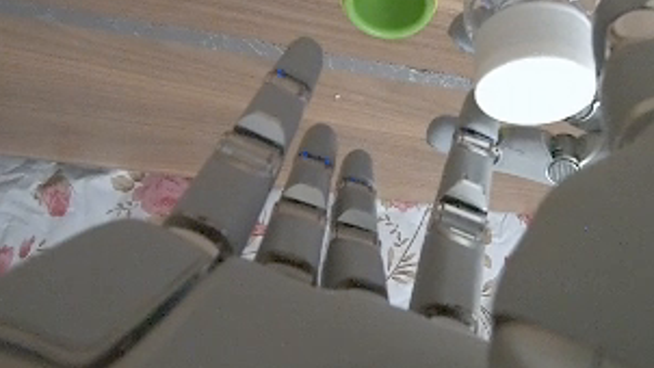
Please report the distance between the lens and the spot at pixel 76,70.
About 41.5 cm
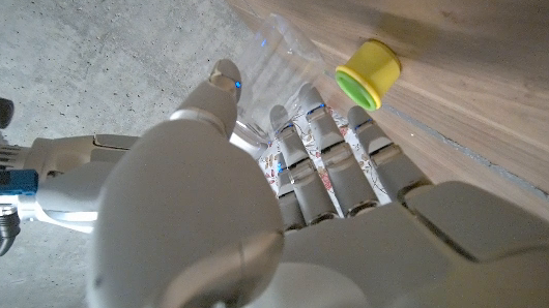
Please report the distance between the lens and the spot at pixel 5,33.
About 52.1 cm
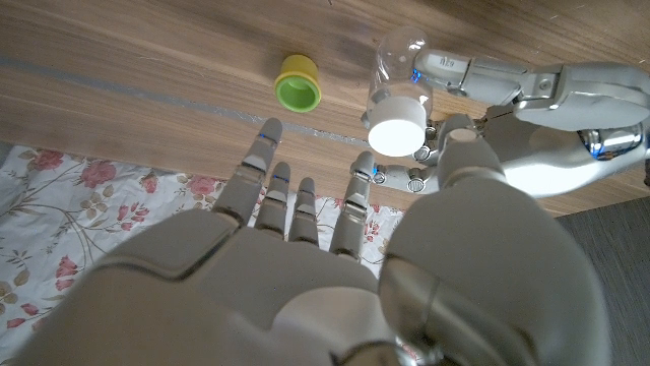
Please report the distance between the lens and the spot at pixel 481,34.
About 23.0 cm
